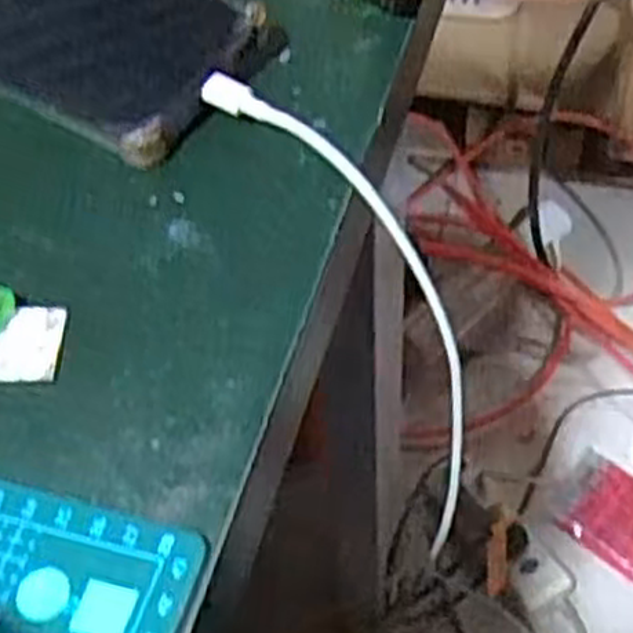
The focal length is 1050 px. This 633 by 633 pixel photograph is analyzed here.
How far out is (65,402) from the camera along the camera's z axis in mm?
312

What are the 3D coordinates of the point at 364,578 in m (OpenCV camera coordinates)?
(0.045, 0.244, 0.989)

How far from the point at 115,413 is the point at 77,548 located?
4.5cm

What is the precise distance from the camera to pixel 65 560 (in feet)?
0.910

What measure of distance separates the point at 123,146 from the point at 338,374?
0.662 meters

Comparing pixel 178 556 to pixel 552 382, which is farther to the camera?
pixel 552 382

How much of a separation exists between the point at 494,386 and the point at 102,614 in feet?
3.216

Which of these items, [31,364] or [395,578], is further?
[395,578]

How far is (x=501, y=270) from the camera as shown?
126.9 centimetres

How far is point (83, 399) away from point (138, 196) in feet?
0.272

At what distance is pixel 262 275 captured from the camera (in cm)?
33.9

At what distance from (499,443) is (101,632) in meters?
0.949

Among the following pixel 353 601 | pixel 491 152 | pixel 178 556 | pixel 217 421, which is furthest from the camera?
pixel 491 152

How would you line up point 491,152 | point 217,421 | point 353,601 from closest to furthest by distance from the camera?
point 217,421 → point 353,601 → point 491,152

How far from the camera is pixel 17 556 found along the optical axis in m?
0.279

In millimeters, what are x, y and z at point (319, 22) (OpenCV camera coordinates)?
(1, -119, 421)

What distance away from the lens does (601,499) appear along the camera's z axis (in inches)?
43.07

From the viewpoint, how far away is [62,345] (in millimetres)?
324

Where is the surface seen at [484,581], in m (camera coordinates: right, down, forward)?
(0.163, 0.255, 1.021)

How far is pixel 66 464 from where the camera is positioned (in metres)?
0.297

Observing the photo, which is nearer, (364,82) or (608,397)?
(364,82)

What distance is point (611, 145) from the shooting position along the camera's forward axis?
49.49 inches

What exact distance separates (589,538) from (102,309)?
0.849 m
